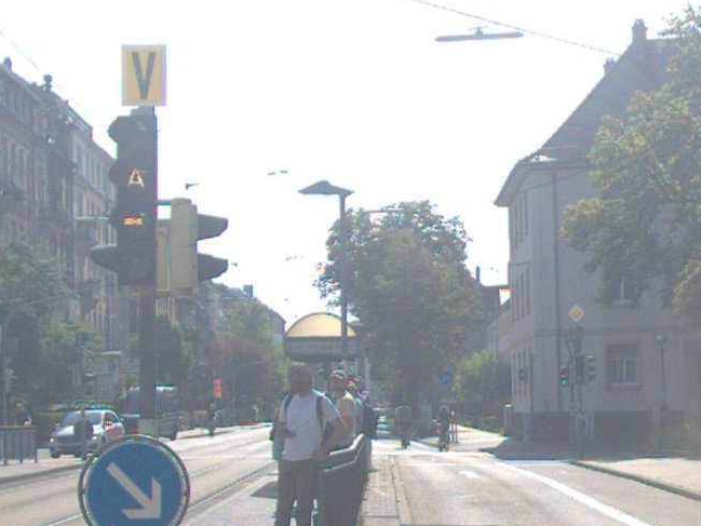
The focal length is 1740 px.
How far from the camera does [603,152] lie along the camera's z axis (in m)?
58.0

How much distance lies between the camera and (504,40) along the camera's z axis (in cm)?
3384

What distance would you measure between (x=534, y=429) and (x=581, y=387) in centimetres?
1360

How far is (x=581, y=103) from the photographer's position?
69.5 metres

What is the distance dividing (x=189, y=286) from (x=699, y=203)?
45.5 meters

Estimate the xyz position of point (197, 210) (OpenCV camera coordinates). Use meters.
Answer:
(-1.00, -0.33, 11.85)

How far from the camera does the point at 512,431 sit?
73171 mm

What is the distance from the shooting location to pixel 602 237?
194 ft

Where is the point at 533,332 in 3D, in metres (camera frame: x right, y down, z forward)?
(7.01, 2.50, 67.27)

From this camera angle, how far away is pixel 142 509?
10.9 m

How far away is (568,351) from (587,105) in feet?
39.4

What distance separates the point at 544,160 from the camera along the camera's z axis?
2640 inches

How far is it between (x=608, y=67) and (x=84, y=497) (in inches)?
2688

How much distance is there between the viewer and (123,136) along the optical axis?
466 inches

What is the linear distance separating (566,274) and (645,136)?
36.3 ft

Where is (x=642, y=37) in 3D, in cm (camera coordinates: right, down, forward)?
(1182, -877, 7084)

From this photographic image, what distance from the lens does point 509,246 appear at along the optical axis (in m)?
78.3
